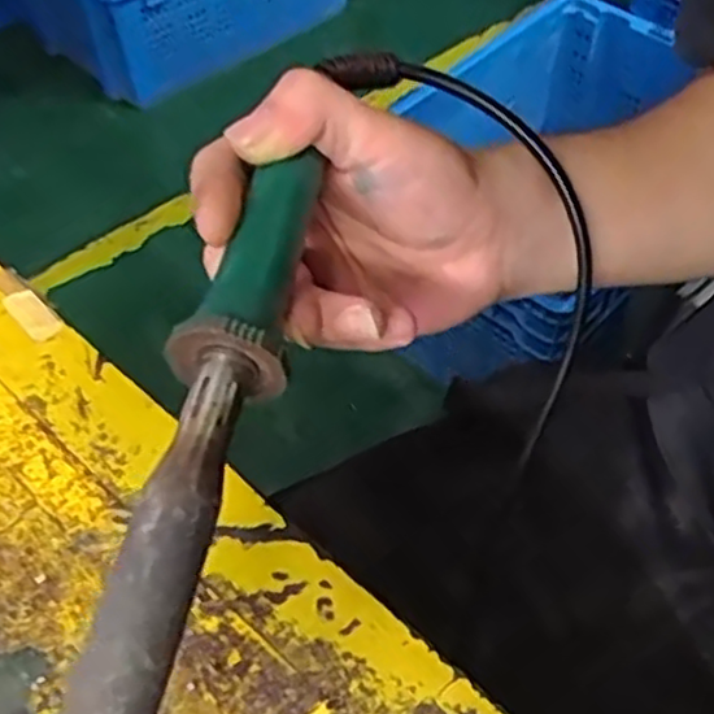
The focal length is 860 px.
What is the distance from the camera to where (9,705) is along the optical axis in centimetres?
25.6

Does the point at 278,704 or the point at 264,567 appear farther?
the point at 264,567

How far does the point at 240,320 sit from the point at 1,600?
0.396 feet

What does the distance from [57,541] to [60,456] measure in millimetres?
34

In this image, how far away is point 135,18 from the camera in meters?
1.58

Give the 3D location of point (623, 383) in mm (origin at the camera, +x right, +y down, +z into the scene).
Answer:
(146, 15, 460)

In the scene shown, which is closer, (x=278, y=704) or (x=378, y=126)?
(x=278, y=704)

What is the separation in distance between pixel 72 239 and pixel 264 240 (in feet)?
4.86

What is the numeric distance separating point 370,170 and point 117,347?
1.24m

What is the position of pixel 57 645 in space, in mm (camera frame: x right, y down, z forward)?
(-89, 88, 266)

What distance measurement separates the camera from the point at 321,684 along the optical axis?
25.1cm

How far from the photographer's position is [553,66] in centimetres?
134.9

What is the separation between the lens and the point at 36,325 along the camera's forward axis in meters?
0.35

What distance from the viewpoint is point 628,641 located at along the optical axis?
383 mm

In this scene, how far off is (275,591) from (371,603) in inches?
1.22

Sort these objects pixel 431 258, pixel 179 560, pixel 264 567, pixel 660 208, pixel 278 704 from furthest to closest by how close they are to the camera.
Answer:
pixel 660 208 > pixel 431 258 > pixel 264 567 > pixel 278 704 > pixel 179 560

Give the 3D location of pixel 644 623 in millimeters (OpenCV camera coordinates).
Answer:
(132, 123, 374)

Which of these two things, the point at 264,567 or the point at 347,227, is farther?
the point at 347,227

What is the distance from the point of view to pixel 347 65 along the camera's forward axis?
0.33m

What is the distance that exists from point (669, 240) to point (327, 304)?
0.600ft

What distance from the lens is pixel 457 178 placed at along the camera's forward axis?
30.7 centimetres

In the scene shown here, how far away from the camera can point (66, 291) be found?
55.68 inches

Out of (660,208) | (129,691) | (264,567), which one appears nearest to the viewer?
(129,691)
